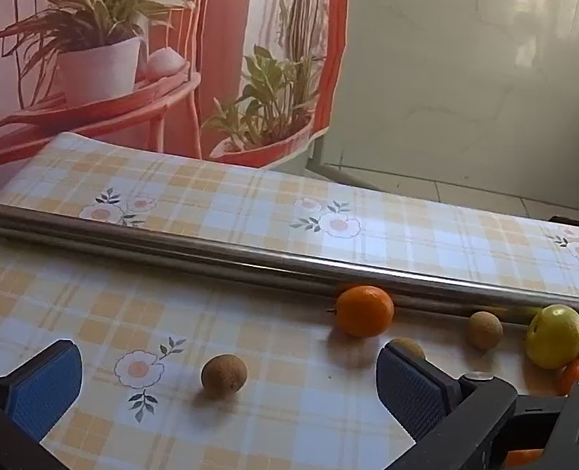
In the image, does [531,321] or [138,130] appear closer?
[531,321]

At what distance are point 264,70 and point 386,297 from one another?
2.464 ft

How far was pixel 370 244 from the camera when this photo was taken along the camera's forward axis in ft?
1.498

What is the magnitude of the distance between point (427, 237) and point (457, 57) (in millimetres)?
1039

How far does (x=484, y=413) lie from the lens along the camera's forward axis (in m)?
0.086

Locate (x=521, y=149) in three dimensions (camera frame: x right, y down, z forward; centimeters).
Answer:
(70.9, -25.2, 146.8)

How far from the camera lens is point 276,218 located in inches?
18.46

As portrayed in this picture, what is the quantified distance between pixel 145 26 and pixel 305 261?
0.501 m

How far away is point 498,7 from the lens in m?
1.244

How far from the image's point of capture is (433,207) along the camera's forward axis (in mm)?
524

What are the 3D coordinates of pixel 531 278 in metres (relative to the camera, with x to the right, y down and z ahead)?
(0.222, 0.040, 0.442)

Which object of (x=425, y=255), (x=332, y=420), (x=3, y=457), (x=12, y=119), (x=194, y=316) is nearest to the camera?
(x=3, y=457)

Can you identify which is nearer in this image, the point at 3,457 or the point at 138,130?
the point at 3,457

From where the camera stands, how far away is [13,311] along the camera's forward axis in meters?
0.333

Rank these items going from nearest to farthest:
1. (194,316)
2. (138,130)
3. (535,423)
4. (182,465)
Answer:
(535,423) < (182,465) < (194,316) < (138,130)

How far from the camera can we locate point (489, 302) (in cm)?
37.4

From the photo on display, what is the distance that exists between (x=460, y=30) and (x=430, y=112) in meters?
0.253

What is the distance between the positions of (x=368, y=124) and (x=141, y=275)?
1.172 meters

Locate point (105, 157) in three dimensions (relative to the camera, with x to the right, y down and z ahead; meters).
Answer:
(-0.196, -0.083, 0.532)

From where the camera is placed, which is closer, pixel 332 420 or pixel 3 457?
pixel 3 457

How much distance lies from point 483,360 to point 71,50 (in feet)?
1.957

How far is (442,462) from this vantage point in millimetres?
72

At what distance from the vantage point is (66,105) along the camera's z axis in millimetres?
647
